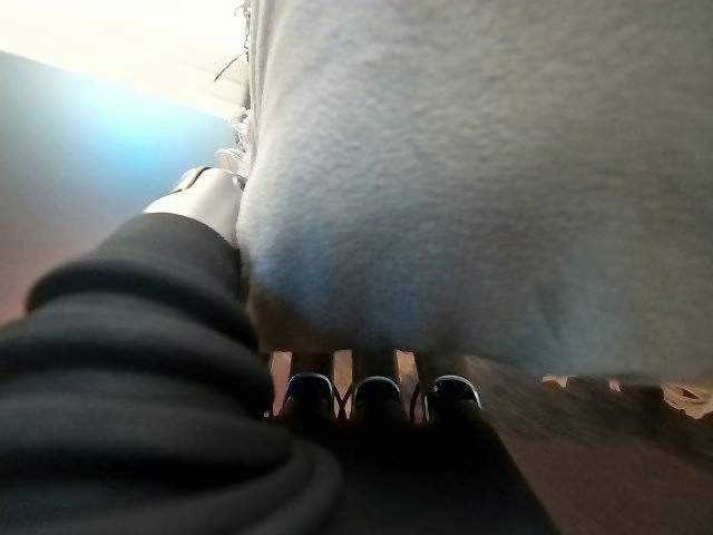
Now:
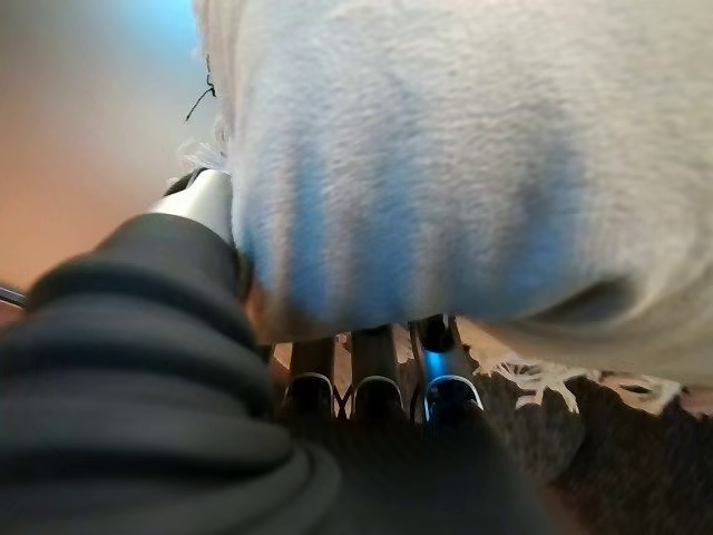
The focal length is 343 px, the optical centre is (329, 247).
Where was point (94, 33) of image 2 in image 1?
[105, 200]
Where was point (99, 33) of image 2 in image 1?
[110, 198]
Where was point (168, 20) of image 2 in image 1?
[159, 166]
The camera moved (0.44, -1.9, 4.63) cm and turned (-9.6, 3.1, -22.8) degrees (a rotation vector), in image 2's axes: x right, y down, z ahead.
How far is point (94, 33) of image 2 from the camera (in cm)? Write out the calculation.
Match in image 1: (105, 200)
Lens distortion: too large to triangulate
Depth by eye: about 56.5 cm
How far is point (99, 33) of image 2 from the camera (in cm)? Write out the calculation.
Match in image 1: (110, 198)
Lens distortion: too large to triangulate
Depth by eye: about 56.6 cm
